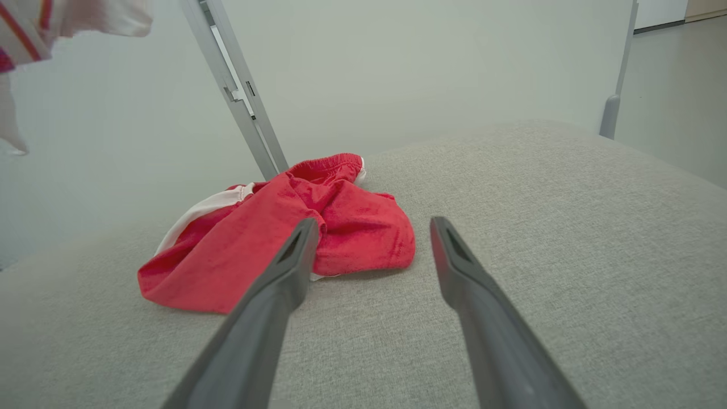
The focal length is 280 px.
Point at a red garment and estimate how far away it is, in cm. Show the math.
Location: (197, 276)
Endpoints: (140, 269), (395, 204)
Span in pixels = sqrt((395 - 140)^2 + (269 - 204)^2) = 263 px
Actual span ≈ 25.3 cm
Depth = focal length * actual span / span in pixels = 280 * 25.3 / 263 = 26.9 cm
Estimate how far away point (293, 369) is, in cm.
19.0
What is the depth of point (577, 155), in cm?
32.9
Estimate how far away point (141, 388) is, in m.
0.201
